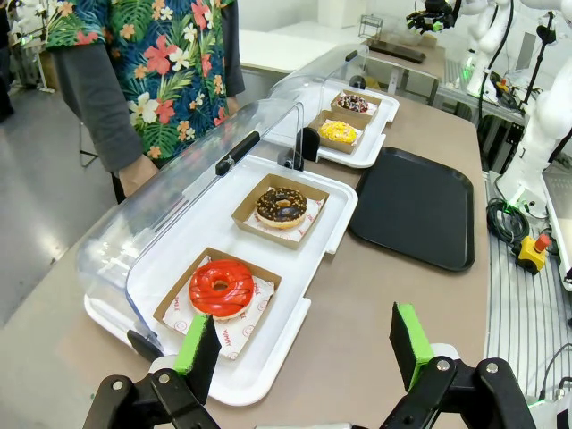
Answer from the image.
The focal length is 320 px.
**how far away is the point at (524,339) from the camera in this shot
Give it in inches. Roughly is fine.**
23 inches

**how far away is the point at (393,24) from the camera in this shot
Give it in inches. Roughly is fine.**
74 inches

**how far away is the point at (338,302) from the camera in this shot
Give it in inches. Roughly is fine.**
19 inches

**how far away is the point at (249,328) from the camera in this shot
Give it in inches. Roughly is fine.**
17 inches

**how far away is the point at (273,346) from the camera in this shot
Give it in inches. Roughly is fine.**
17 inches

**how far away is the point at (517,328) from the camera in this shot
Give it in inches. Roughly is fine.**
24 inches

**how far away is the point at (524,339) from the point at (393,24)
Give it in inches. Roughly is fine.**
83 inches

